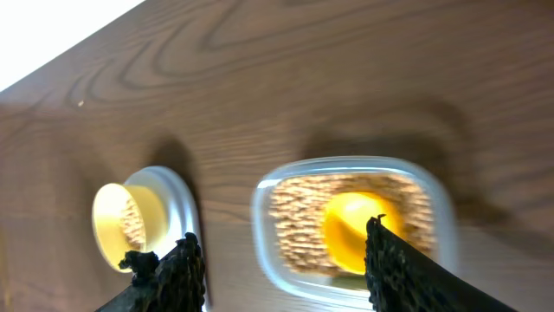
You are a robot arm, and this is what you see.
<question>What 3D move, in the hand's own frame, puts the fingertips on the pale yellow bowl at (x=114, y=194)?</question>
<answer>0.228 m left, 0.145 m down and 0.263 m forward</answer>
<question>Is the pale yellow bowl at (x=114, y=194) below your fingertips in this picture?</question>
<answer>no</answer>
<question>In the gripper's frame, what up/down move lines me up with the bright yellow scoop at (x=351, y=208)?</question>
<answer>0.071 m down</answer>
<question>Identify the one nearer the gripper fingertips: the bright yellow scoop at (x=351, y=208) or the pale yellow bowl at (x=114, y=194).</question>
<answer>bright yellow scoop</answer>
